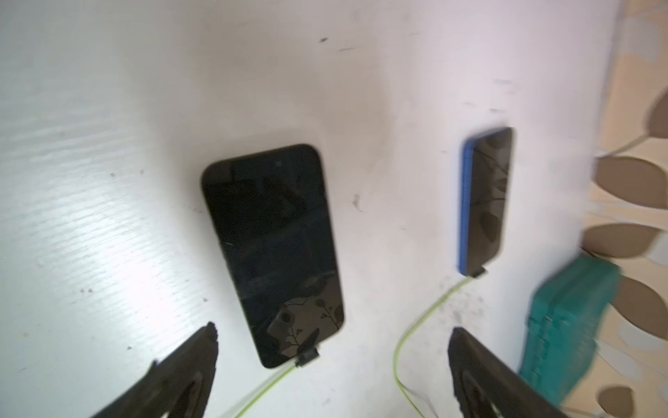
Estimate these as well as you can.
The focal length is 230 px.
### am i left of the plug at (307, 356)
no

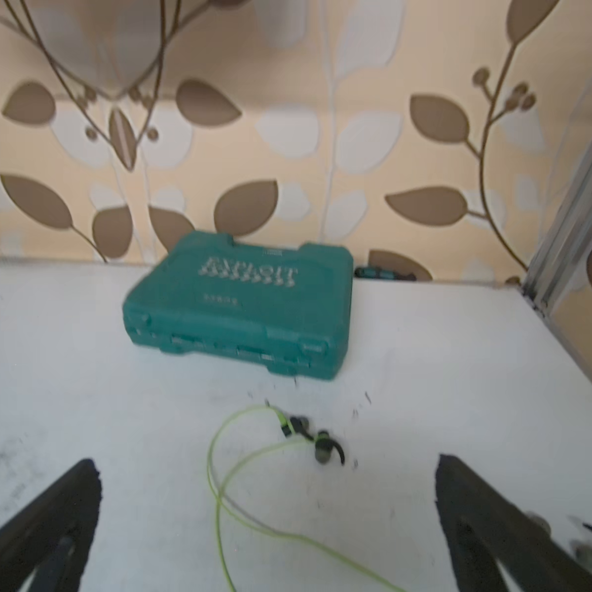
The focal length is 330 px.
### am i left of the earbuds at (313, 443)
yes

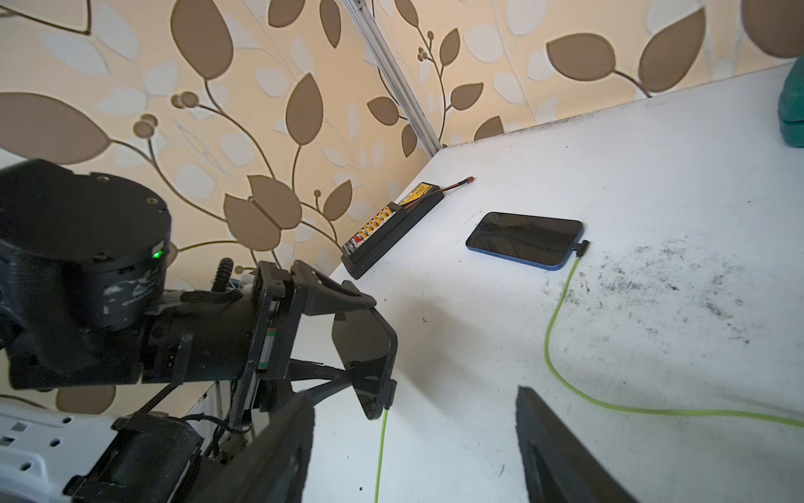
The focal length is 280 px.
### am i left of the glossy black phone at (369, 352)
no

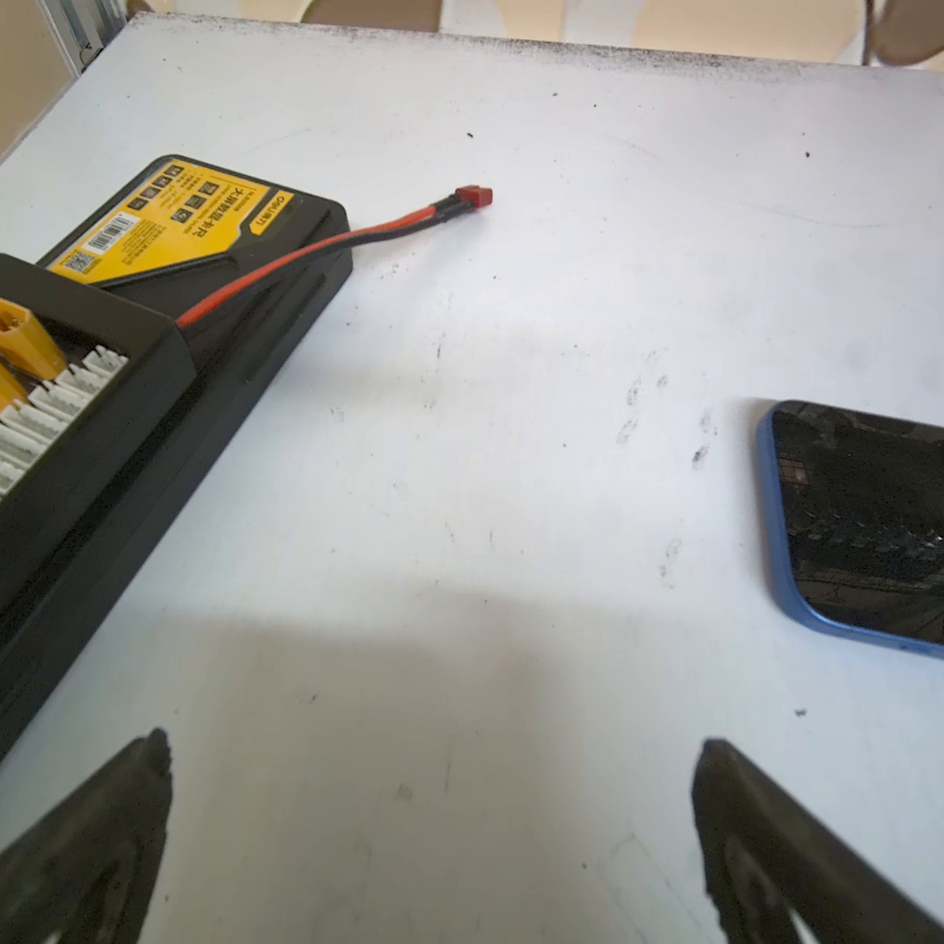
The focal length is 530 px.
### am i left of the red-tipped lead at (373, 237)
no

